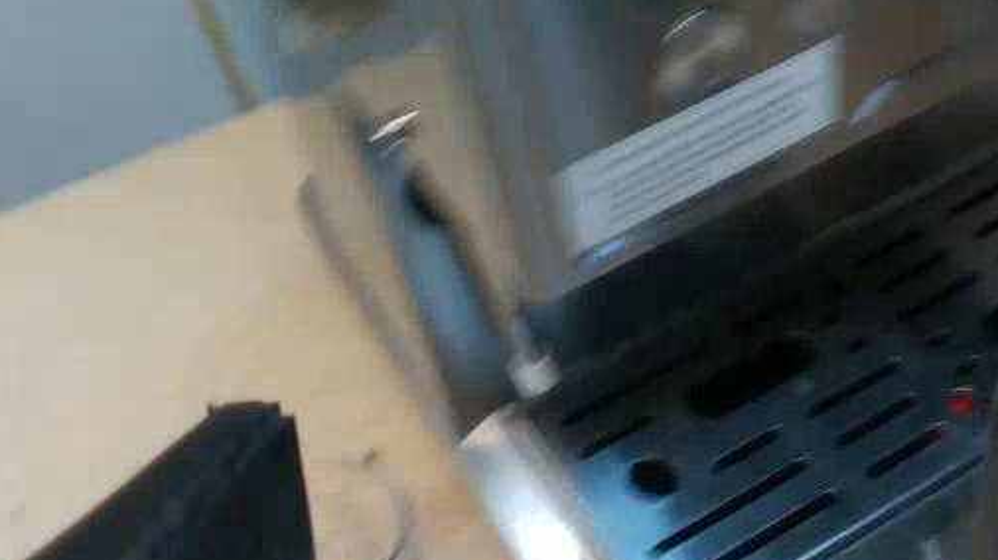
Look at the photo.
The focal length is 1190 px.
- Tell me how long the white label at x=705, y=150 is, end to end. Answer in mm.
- It comes to about 73 millimeters.
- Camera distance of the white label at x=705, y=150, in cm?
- Around 25.9 centimeters.
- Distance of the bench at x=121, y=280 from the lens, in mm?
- 604 millimeters from the camera.
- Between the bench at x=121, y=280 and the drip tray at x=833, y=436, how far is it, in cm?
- ~37.2 centimeters
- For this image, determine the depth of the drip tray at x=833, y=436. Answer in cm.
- Around 42.8 centimeters.
